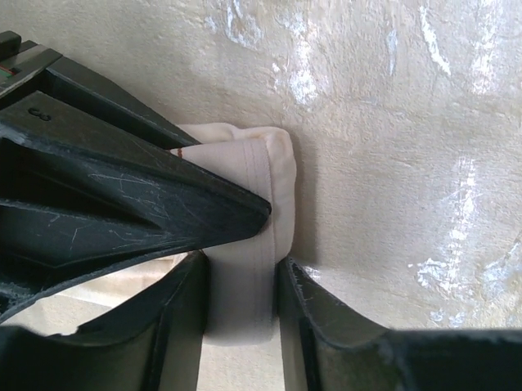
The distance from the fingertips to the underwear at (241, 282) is 18 millimetres.
